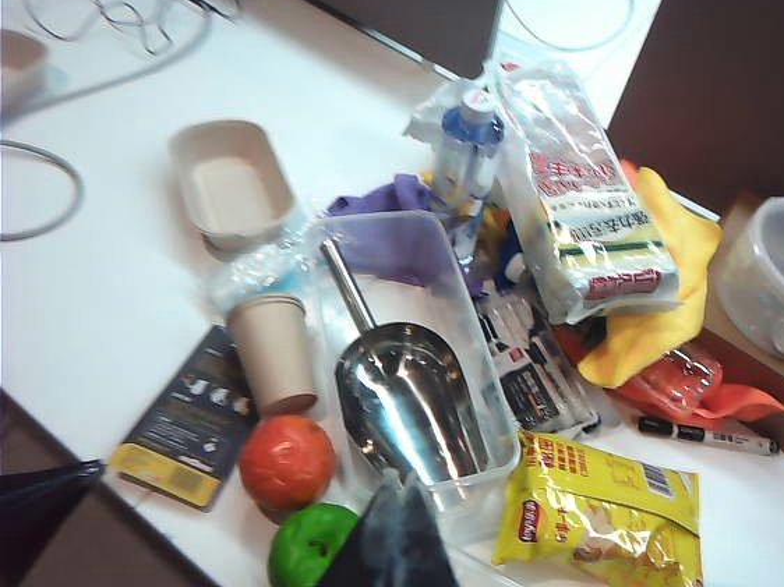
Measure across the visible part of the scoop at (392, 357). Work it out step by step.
True size ≈ 10.6 cm
Opposite edges: (335, 375), (445, 342)
Size in pixels = √((445 - 335)² + (375 - 342)²) = 115 px
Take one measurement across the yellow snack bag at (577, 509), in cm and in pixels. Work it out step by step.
True size ≈ 17.1 cm
Opposite edges: (507, 496), (698, 532)
Size in pixels = √((698 - 507)² + (532 - 496)²) = 194 px
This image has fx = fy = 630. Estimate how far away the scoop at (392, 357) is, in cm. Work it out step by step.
Depth = focal length × true size / size in pixels = 630 × 10.6 / 115 = 58.1 cm
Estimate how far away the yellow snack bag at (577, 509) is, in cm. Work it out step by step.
Depth = focal length × true size / size in pixels = 630 × 17.1 / 194 = 55.5 cm
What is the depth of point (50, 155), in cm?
75.7
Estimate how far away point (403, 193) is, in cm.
69.7
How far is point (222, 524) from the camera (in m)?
0.528
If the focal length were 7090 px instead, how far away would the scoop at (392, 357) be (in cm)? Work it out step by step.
Depth = focal length × true size / size in pixels = 7090 × 10.6 / 115 = 653.5 cm
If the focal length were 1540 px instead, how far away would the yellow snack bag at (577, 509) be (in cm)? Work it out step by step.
Depth = focal length × true size / size in pixels = 1540 × 17.1 / 194 = 135.7 cm
